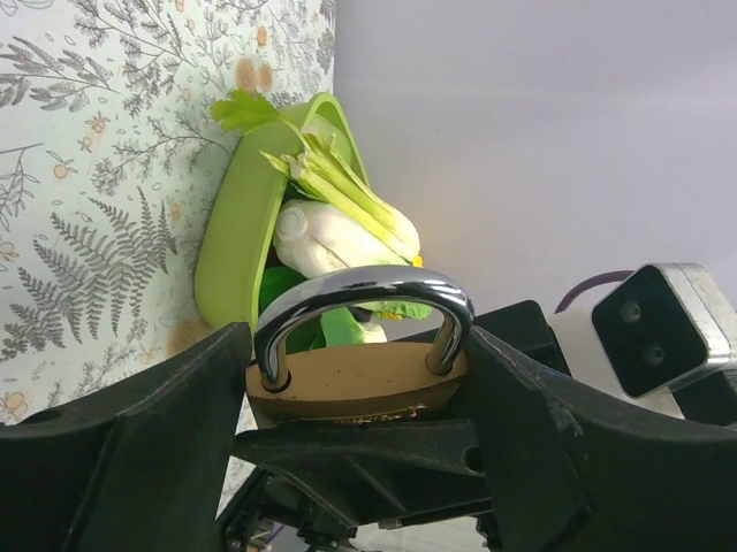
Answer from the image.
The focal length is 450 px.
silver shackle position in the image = (363, 285)
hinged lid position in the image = Hinged lid not found
